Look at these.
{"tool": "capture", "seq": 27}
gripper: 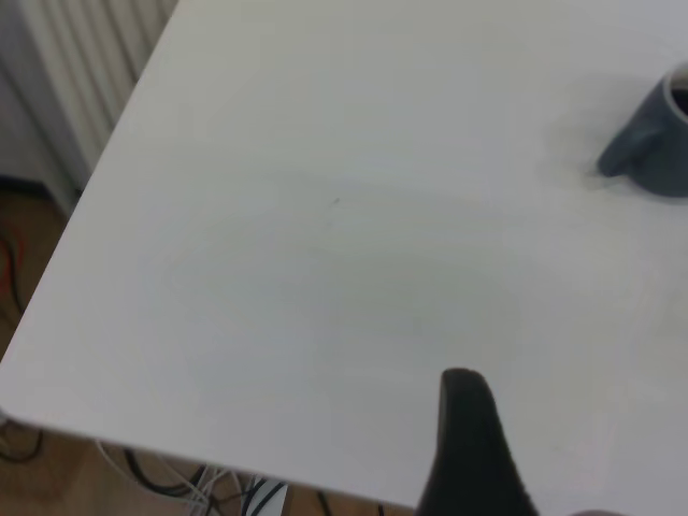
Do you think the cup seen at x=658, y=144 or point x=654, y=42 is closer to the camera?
cup seen at x=658, y=144
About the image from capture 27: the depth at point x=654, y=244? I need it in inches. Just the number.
22.1
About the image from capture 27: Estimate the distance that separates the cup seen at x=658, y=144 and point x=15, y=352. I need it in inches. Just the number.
21.2
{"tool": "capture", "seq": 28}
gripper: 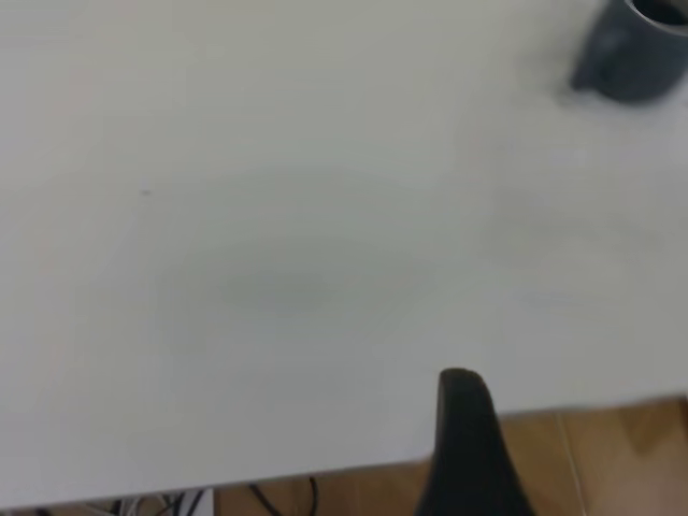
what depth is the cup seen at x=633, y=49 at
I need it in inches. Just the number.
20.8
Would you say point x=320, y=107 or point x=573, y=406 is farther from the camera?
point x=320, y=107
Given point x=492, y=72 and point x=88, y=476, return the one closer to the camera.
point x=88, y=476
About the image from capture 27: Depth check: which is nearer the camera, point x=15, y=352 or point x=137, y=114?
point x=15, y=352
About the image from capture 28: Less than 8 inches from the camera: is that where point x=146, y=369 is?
no
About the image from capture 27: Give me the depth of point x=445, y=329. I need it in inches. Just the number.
20.9
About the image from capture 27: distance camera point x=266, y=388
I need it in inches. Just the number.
20.1
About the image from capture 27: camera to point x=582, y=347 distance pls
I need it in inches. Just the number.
20.5
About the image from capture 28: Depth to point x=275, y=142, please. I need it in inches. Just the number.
22.6
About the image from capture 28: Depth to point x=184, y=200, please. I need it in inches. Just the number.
21.5
